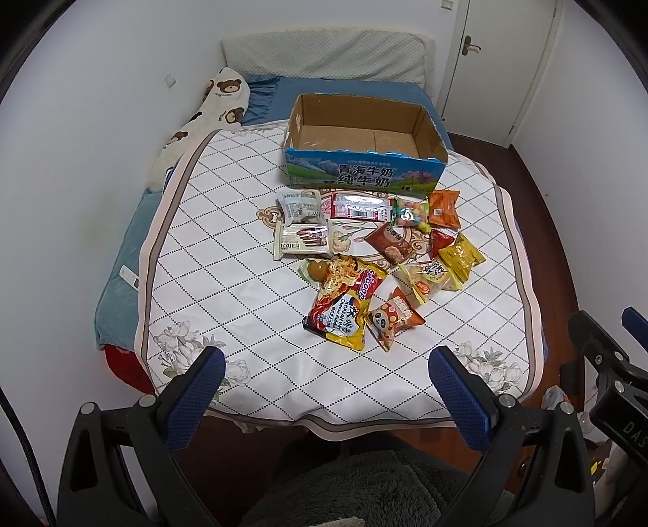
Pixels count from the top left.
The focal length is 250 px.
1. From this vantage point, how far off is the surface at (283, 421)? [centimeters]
Roughly 31.9 centimeters
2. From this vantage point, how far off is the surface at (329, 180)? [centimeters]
Roughly 42.0 centimeters
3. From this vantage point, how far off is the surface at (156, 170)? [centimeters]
Roughly 88.2 centimeters
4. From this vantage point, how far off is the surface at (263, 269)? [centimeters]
Roughly 40.5 centimeters
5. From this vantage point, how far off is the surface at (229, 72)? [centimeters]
Roughly 116.6 centimeters
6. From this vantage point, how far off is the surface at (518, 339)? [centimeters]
Roughly 33.1 centimeters
